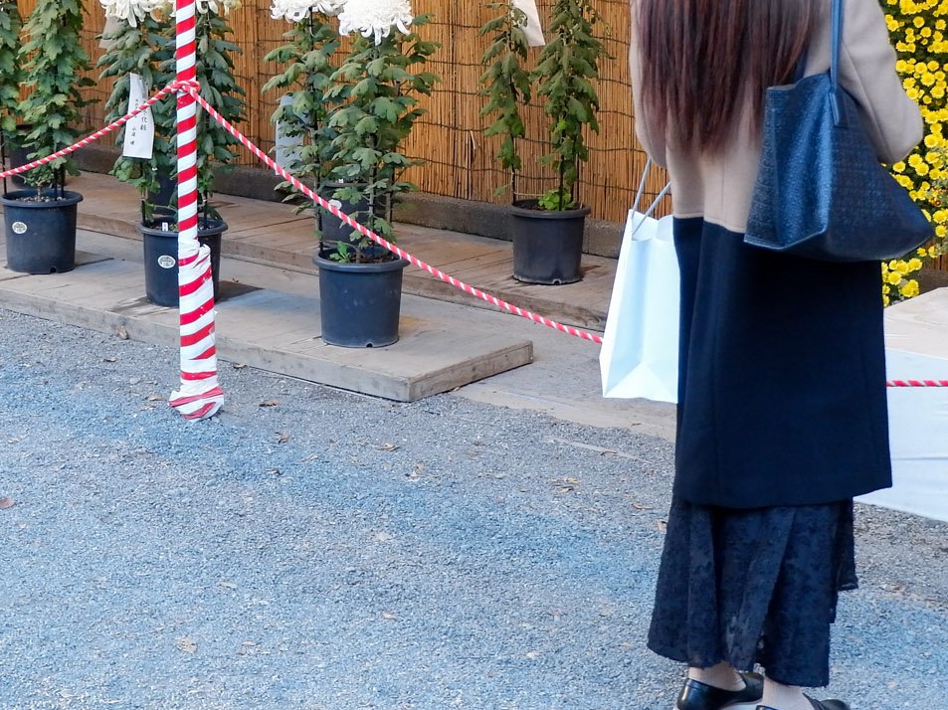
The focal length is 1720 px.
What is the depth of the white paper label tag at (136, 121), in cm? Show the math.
Edge pixels: (140, 73), (135, 159)
True span ≈ 31.2 cm
Span in the image = √((140 - 135)² + (159 - 73)²) = 86 px
Depth = focal length · true span / span in the image = 1720 · 31.2 / 86 = 624.0 cm
